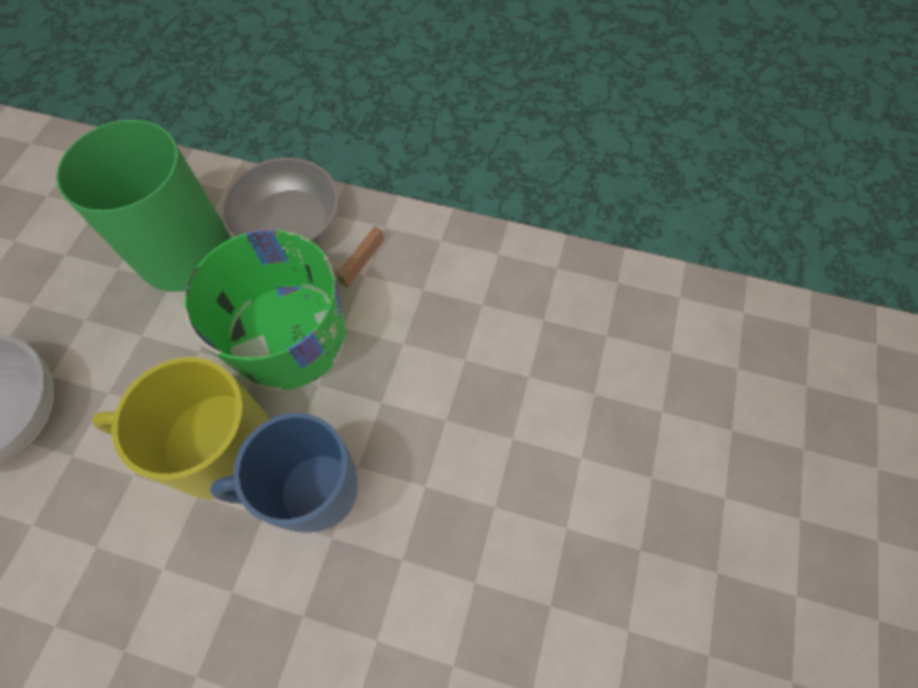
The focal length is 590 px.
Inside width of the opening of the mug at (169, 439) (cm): 8.6
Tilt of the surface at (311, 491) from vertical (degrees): 90
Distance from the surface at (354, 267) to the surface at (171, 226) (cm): 15.9
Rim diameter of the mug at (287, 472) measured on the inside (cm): 7.1
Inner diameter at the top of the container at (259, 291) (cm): 11.6
